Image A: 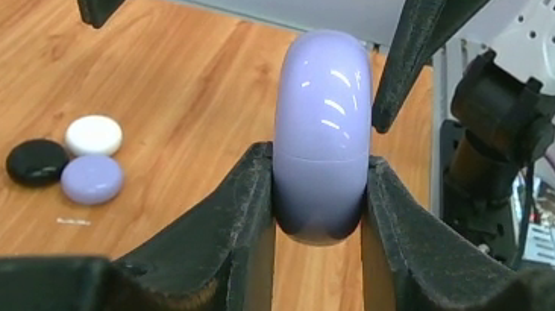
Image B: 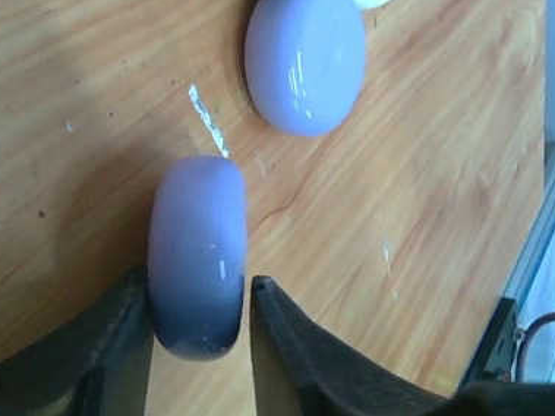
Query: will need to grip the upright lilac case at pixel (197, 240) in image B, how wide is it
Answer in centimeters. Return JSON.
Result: {"result_cm": 2.1}
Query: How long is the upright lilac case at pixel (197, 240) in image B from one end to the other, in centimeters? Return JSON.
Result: {"result_cm": 4.6}
